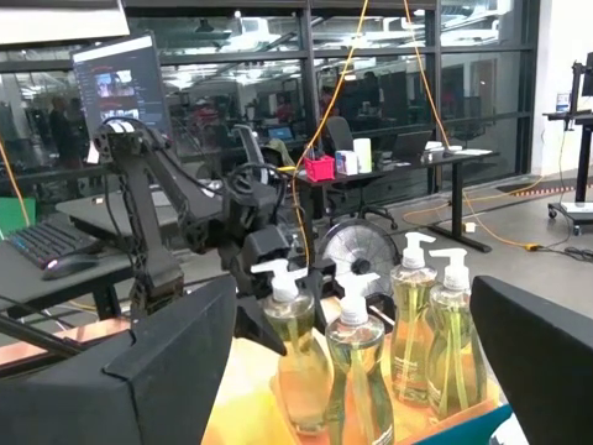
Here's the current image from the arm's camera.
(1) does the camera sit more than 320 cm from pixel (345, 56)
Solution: yes
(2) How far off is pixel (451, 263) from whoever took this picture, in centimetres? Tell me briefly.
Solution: 44.3 cm, roughly.
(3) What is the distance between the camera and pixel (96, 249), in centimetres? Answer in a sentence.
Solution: I'd estimate 113.2 cm.
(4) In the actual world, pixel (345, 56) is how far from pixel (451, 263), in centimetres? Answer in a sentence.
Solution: It's about 406.0 cm.
